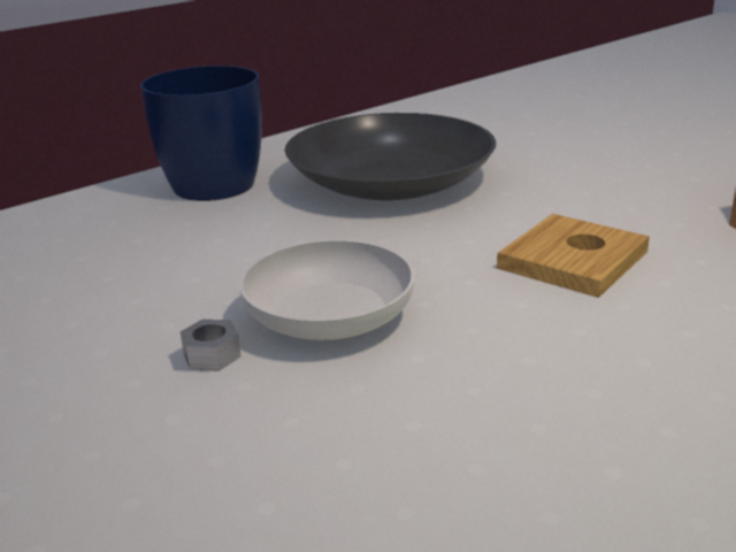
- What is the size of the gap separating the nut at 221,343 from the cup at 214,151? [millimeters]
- Roughly 186 millimetres.
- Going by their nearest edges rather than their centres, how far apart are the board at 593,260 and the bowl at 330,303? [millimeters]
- Roughly 61 millimetres.
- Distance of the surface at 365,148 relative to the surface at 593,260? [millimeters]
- Roughly 246 millimetres.
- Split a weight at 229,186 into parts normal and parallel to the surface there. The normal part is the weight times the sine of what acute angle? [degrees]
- Roughly 18 deg.
